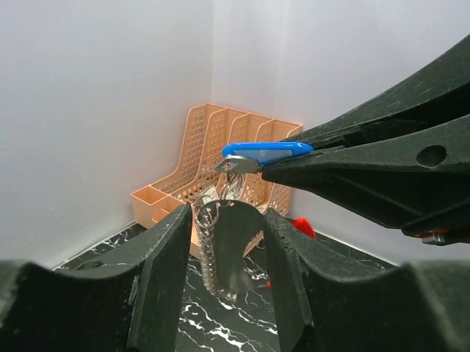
> Would you say the small key near x=240, y=165 is less than 4 cm from the gripper's fingertips?
[A] No [B] Yes
B
